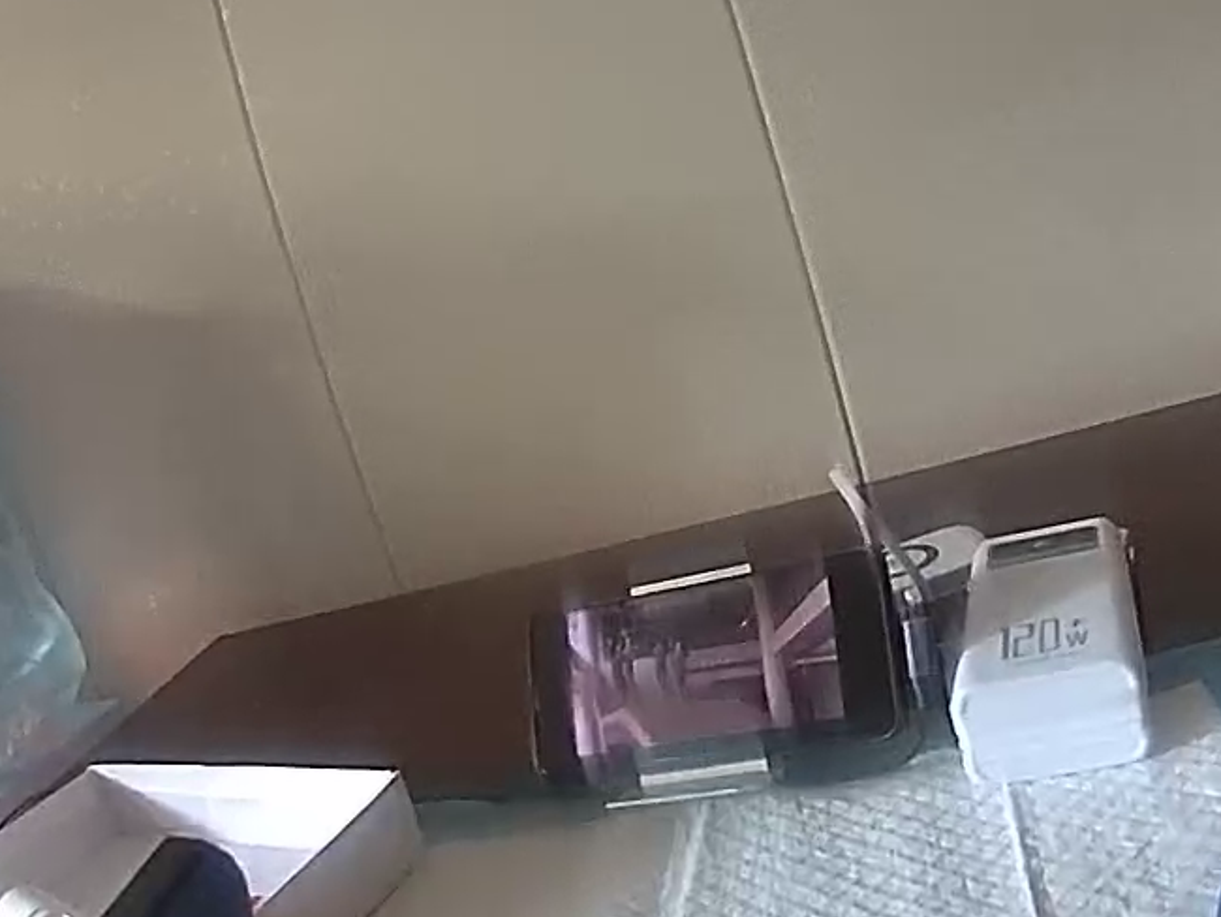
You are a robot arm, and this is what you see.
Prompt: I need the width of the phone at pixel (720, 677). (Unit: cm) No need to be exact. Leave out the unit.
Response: 9

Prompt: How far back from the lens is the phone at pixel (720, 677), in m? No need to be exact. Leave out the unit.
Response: 0.45

